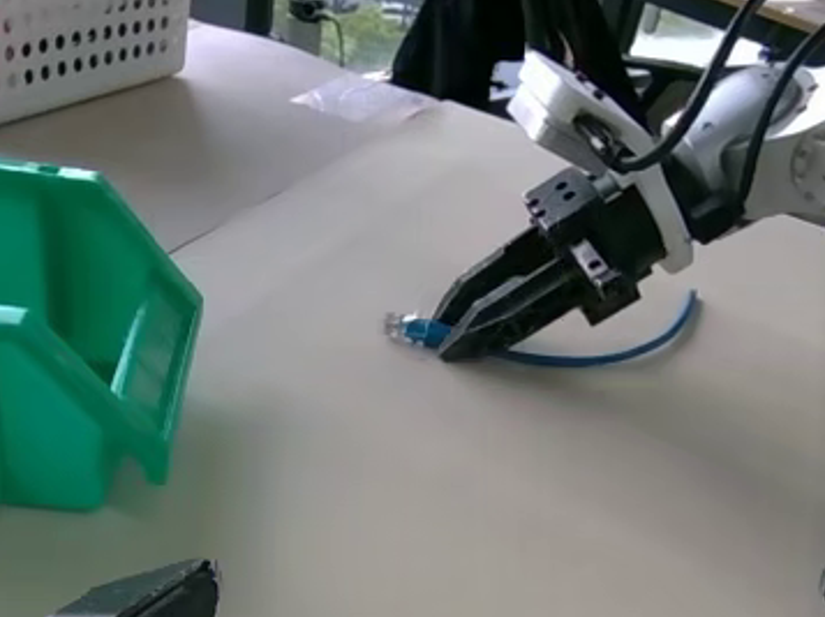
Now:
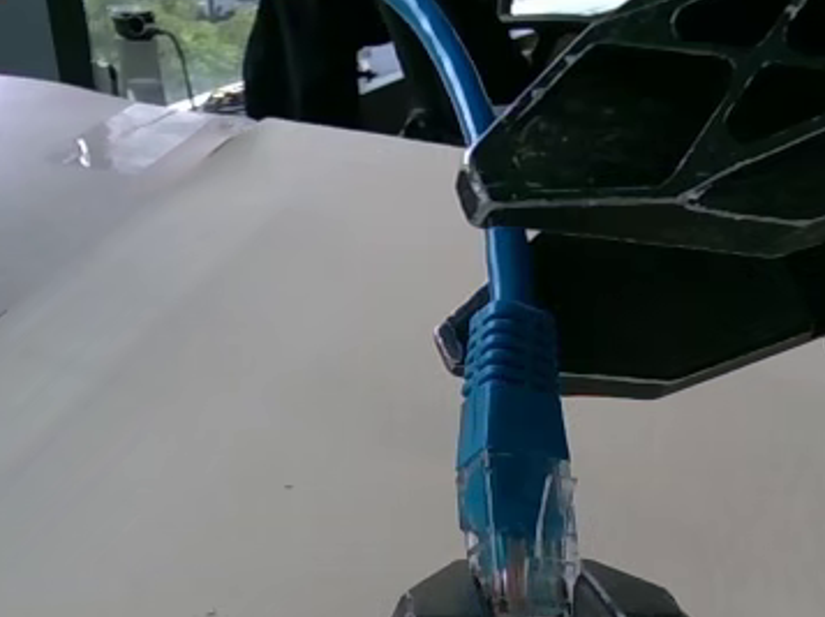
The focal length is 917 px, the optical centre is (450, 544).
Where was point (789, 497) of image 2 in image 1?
[772, 386]
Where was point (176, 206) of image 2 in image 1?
[387, 148]
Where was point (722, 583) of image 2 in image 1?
[719, 414]
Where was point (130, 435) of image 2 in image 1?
[370, 271]
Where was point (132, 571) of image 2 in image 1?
[377, 334]
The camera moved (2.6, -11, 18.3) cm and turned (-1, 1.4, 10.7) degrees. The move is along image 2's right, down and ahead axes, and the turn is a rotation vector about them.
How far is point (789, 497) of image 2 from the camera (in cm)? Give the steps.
Match in image 1: (772, 386)
Lens distortion: small
Without the rotation = (772, 386) rotated by (1, -1.4, -10.7) degrees = (712, 316)
Parallax in y = 316 - 497 = -181 px
Pixels from centre = 316 - 544 = -228 px
Depth = (focal length * move down - pixels from centre * move ahead) / parallax = (917 * (-11) - (-228) * 18.3) / (-181) = (-10087 - (-4172.4)) / (-181) = -5914.6 / (-181) = 32.7 cm
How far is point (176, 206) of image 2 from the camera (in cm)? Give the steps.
Match in image 1: (387, 148)
Lens distortion: small
Without the rotation = (387, 148) rotated by (1, -1.4, -10.7) degrees = (289, 149)
Parallax in x = 289 - 176 = 113 px
Pixels from centre = 289 - 450 = -161 px
Depth = (focal length * move right - pixels from centre * move ahead) / parallax = (917 * 2.6 - (-161) * 18.3) / 113 = (2384.2 - (-2946.3)) / 113 = 5330.5 / 113 = 47.2 cm
